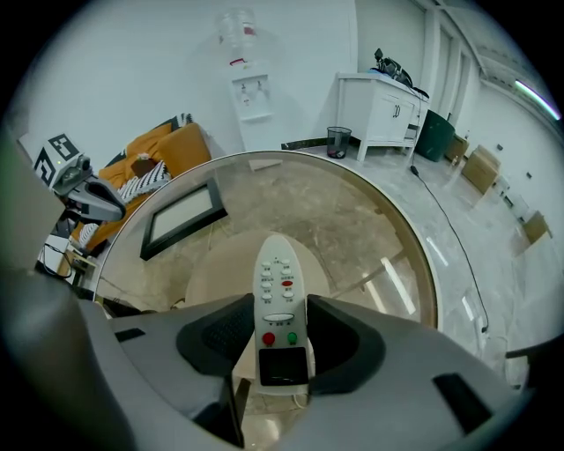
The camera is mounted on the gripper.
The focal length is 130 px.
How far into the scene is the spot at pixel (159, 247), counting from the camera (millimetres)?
154 millimetres or so.
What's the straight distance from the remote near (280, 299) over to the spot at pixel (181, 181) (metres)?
Somewhere around 0.406 metres.
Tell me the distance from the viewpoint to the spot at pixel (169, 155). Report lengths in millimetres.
Close to 528 millimetres.
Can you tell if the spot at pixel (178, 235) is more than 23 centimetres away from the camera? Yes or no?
no
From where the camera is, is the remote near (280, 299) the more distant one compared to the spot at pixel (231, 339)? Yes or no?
yes
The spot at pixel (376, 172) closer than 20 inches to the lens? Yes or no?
no
